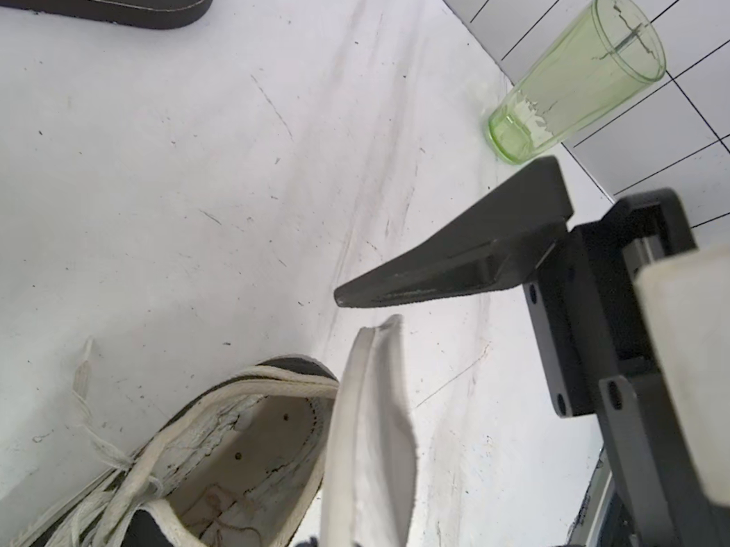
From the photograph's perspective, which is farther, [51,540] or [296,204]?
[296,204]

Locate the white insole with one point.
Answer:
(369, 430)

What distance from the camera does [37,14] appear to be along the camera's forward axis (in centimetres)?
30.2

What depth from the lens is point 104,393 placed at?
0.253 metres

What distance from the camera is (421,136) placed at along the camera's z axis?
0.450 metres

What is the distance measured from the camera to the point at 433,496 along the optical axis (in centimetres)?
34.2

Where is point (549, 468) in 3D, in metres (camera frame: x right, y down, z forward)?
(0.153, 0.155, 0.405)

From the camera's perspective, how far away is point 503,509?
1.211 ft

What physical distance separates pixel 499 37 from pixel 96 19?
44.7cm

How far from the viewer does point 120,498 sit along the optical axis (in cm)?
17.4

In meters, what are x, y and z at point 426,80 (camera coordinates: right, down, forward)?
(0.057, -0.176, 0.478)

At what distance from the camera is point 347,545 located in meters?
0.071

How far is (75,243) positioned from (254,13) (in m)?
0.242

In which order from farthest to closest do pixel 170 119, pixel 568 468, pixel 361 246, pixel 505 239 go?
1. pixel 568 468
2. pixel 361 246
3. pixel 170 119
4. pixel 505 239

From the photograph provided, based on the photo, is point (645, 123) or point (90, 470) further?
point (645, 123)

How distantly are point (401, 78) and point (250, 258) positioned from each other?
0.240 meters

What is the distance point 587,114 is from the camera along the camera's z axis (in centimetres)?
43.1

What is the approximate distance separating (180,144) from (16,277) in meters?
0.135
